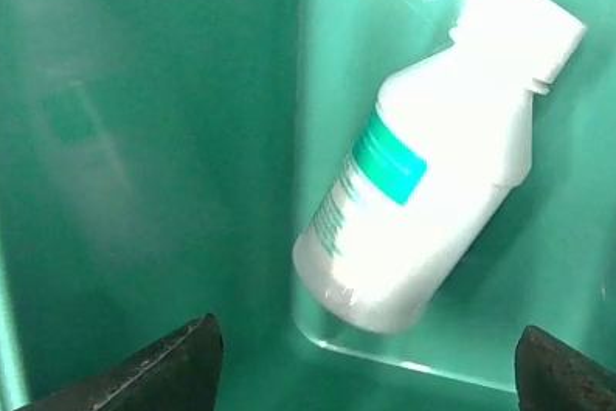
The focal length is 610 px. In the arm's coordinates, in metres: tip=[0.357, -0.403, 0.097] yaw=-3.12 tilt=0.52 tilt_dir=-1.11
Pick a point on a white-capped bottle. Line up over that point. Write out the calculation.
White-capped bottle: pixel (439, 154)
Where the gripper would land: (385, 293)
Gap right in the picture ≈ 0.014 m
Gap up in the picture ≈ 0.040 m
Picture right, in the arm's axes = (cos(yaw), sin(yaw)) = (cos(-3.12), sin(-3.12)) = (-1.000, -0.022)
Picture up, in the arm's axes = (-sin(yaw), cos(yaw)) = (0.022, -1.000)
Move = gap right × picture right + gap up × picture up = 0.014 × (-1.000, -0.022) + 0.040 × (0.022, -1.000) = (-0.013, -0.040) m
New position = tip + move = (0.357, -0.403) + (-0.013, -0.040) = (0.344, -0.443) m
Distance to move = √((-0.013)² + (-0.040)²) = 0.042 m
Lined up already (within 0.02 m)? 0.042 ≥ 0.02, so no
